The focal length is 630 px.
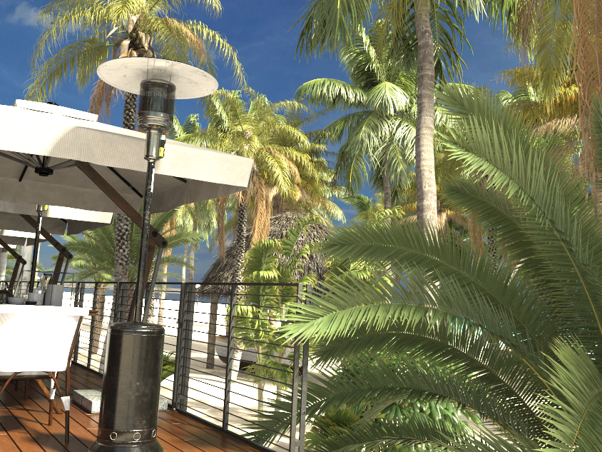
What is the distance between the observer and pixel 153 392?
11.2 feet

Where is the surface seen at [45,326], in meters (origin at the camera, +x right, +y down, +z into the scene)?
(-1.49, 0.59, 3.71)

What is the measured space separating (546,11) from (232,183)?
278 inches

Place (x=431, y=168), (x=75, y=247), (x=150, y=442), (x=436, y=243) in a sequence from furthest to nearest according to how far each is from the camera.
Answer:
(x=75, y=247) → (x=431, y=168) → (x=436, y=243) → (x=150, y=442)

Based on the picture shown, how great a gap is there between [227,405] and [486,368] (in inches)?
80.6

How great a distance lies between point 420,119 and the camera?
39.3 feet

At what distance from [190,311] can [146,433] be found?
1.64 meters

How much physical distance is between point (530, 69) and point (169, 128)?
55.0 ft

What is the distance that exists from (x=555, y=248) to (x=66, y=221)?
7136mm

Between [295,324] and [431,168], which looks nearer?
[295,324]

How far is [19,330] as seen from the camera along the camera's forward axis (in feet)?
12.0

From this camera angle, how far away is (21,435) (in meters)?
3.88

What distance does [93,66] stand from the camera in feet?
69.3

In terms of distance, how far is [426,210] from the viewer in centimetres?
1158

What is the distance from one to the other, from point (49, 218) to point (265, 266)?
520 cm

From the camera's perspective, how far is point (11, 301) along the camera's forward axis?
4408 millimetres

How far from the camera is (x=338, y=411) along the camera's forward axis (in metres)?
9.42

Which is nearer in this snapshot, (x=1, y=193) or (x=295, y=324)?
(x=295, y=324)

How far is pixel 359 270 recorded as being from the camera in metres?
11.0

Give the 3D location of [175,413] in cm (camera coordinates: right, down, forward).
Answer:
(-95, 142, 486)

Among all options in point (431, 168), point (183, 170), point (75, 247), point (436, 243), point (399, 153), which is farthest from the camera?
point (399, 153)

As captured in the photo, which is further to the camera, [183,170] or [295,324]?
[183,170]

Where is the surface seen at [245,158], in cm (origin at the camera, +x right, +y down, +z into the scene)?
(-39, -48, 447)
